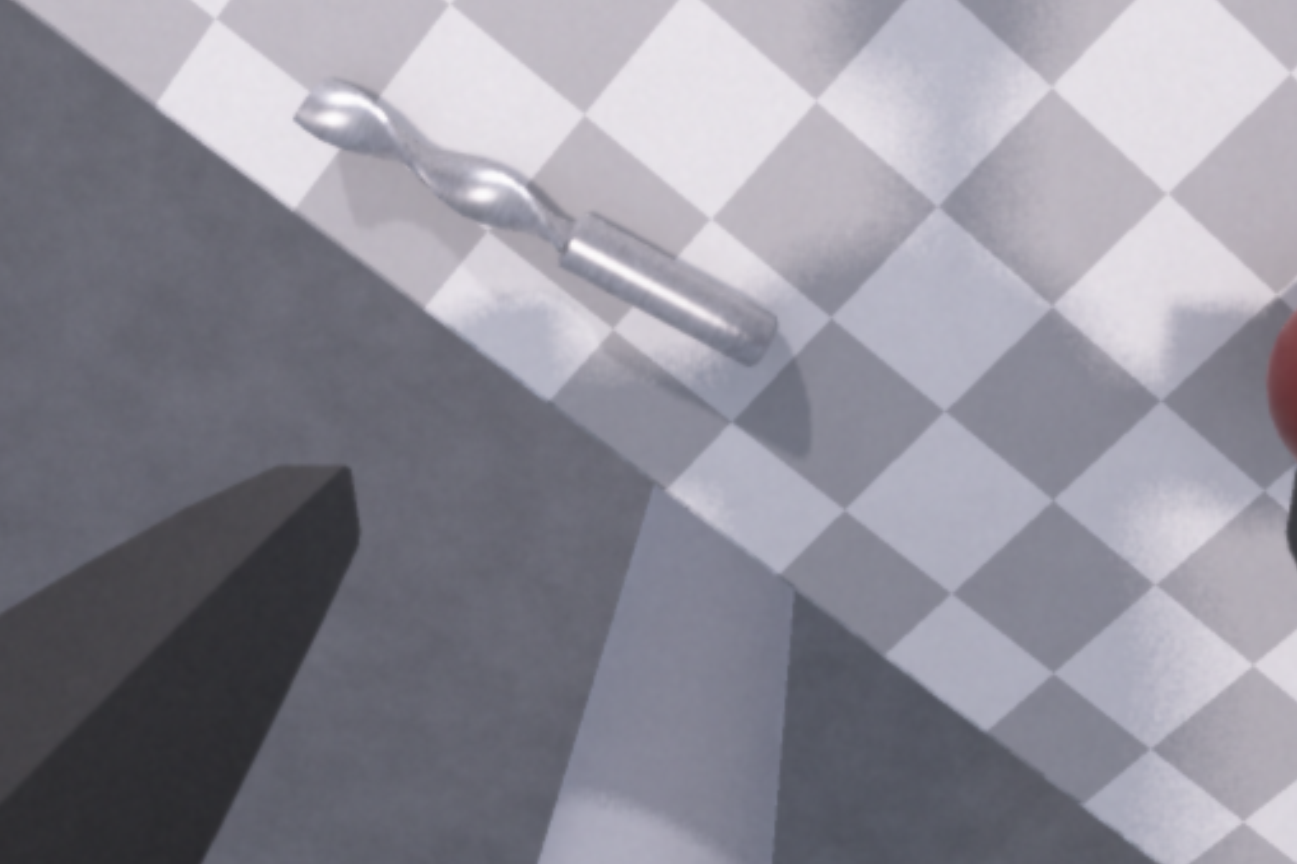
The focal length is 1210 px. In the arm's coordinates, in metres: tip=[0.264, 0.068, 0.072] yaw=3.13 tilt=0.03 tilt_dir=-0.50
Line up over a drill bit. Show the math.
Drill bit: at (526, 215)
Spot straight below the gripper: (837, 234)
Error right in the image ≈ -0.058 m
Error up in the image ≈ 0.006 m
Image right, in the arm's axes = (cos(yaw), sin(yaw)) = (cos(3.13), sin(3.13)) = (-1.000, 0.012)
Image up, in the arm's axes = (-sin(yaw), cos(yaw)) = (-0.012, -1.000)
Move = error right · image right + error up · image up = -0.058 · (-1.000, 0.012) + 0.006 · (-0.012, -1.000) = (0.058, -0.007) m
Goal = tip + move = (0.264, 0.068) + (0.058, -0.007) = (0.322, 0.061) m
Length of the move = √(0.058² + (-0.007)²) = 0.058 m
Lined up already (within 0.02 m)? 0.058 ≥ 0.02, so no
